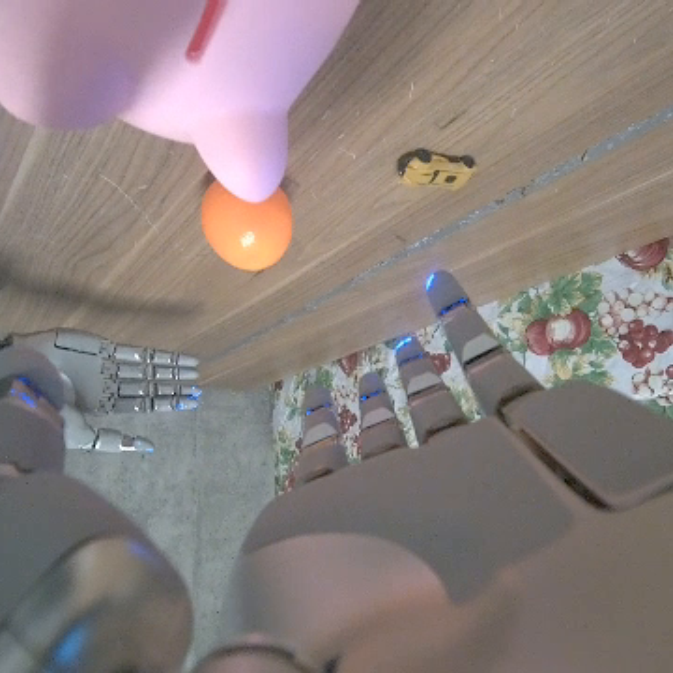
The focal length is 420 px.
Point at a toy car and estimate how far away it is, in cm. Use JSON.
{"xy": [432, 172], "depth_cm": 36.0}
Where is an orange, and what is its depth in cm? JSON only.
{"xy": [247, 223], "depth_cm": 32.9}
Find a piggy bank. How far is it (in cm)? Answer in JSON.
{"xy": [154, 75], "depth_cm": 13.4}
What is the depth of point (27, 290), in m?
0.509
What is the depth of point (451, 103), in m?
0.310
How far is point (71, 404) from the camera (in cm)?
44.0
